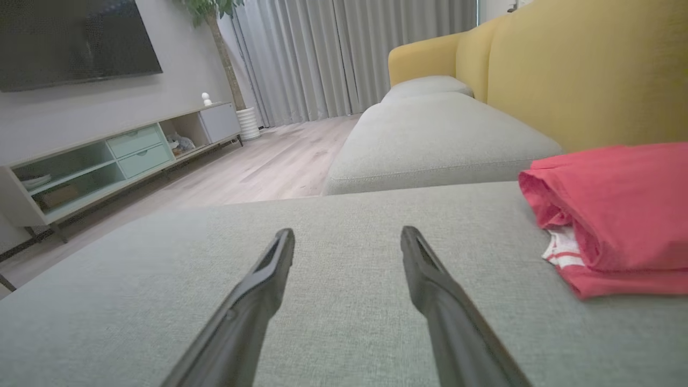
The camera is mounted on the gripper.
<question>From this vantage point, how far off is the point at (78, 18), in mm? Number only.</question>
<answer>1710</answer>
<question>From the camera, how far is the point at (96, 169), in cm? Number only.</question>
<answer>175.9</answer>
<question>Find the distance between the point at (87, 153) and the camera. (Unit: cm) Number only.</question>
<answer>172.4</answer>
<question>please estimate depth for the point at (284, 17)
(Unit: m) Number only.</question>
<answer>3.230</answer>
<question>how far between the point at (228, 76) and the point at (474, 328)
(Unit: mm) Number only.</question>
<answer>3689</answer>
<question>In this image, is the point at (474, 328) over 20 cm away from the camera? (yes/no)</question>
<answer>No.</answer>
